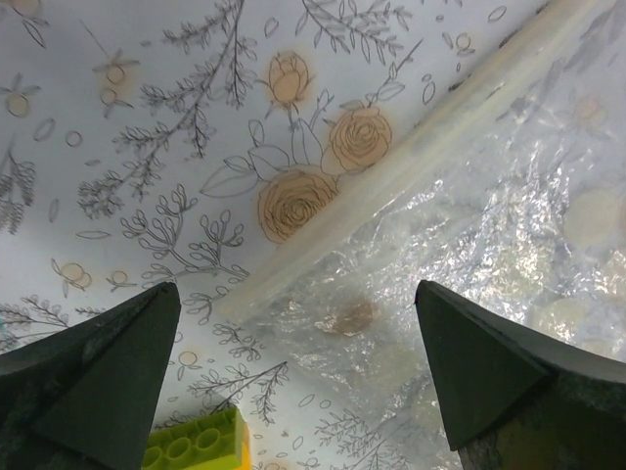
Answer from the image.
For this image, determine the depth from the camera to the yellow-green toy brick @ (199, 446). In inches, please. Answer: 8.4in
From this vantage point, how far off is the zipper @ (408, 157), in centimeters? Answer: 19.0cm
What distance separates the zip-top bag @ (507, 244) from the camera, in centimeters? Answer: 21.4cm
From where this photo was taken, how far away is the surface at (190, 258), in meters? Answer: 0.193m
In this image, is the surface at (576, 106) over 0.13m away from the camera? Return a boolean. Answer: True
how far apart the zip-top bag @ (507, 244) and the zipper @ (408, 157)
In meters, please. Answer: 0.071m
